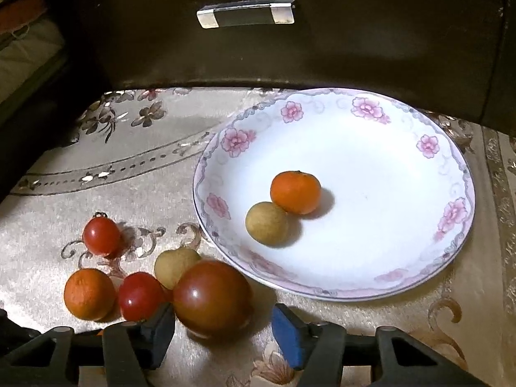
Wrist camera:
If the mandarin at (296, 191) and the white flowered plate at (380, 234) were each packed in a box cut exactly to size, which box would the white flowered plate at (380, 234) go into, the bigger box or the smaller box? -> The bigger box
Which way do you tap the mandarin at (296, 191), right or left in this view, to open the gap between it and the large dark red tomato at (212, 298)? -> Right
If told to leave out the wider object, which of the mandarin at (296, 191) or the white flowered plate at (380, 234) would you keep? -> The mandarin
